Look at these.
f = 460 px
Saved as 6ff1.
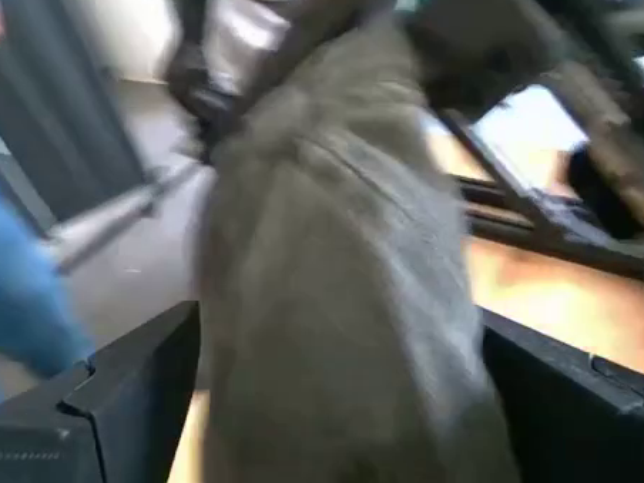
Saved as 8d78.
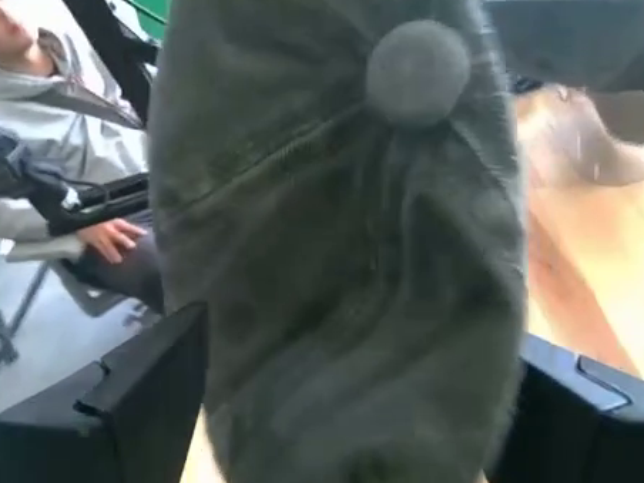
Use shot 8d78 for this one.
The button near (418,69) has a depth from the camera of 3.5 inches.
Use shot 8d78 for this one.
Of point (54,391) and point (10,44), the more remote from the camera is point (10,44).
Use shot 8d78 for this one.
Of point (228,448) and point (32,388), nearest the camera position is point (228,448).
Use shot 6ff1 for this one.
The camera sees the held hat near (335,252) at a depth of 3.2 inches.
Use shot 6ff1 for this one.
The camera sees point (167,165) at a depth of 100.4 inches.
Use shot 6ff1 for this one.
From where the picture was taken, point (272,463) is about 3.3 inches away.
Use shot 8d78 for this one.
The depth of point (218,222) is 4.6 inches.
